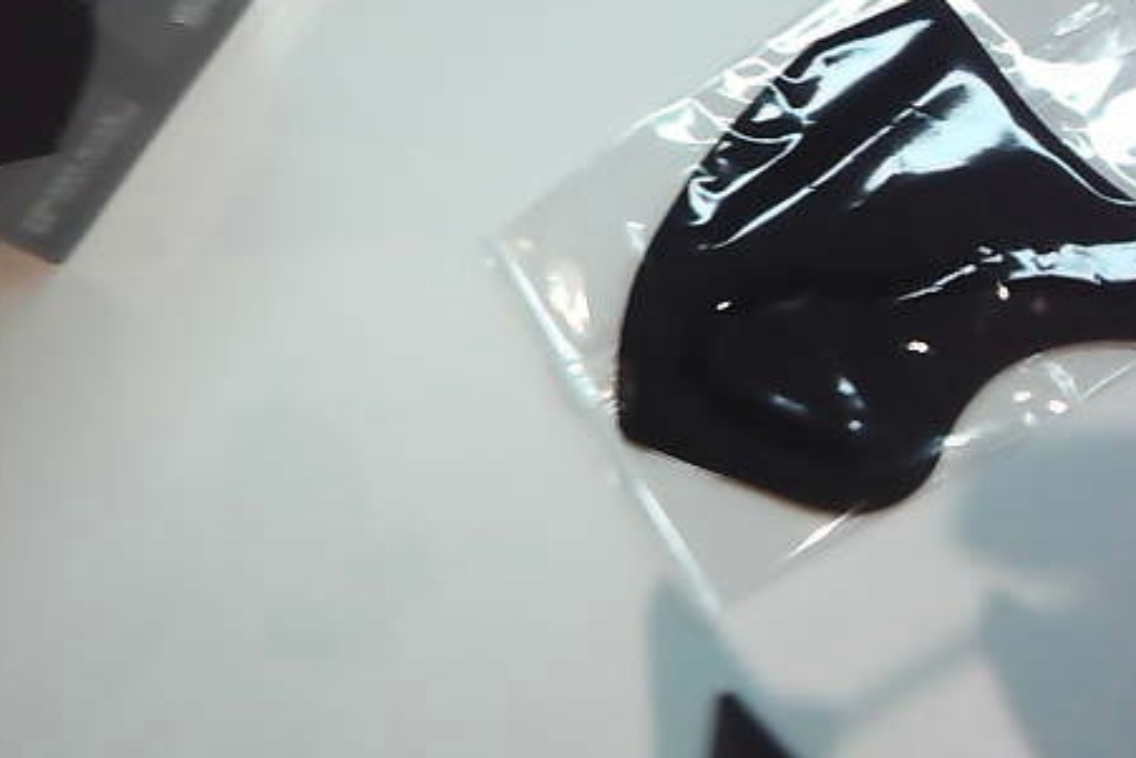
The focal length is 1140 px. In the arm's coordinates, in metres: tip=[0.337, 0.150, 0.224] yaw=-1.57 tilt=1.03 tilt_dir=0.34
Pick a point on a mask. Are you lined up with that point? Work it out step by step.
Mask: pixel (892, 293)
Going straight down, the gripper lands at: (791, 751)
Gap right in the image: about 0.035 m
Gap up in the image: about 0.099 m
Image right, in the arm's axes = (cos(yaw), sin(yaw)) = (cos(-1.57), sin(-1.57)) = (0.001, -1.000)
Image up, in the arm's axes = (-sin(yaw), cos(yaw)) = (1.000, 0.001)
Move = gap right * image right + gap up * image up = 0.035 * (0.001, -1.000) + 0.099 * (1.000, 0.001) = (0.099, -0.035) m
Goal = tip + move = (0.337, 0.150) + (0.099, -0.035) = (0.436, 0.115) m
Distance to move = sqrt(0.099^2 + (-0.035)^2) = 0.105 m
Lined up (within 0.02 m)? 0.105 >= 0.02, so no
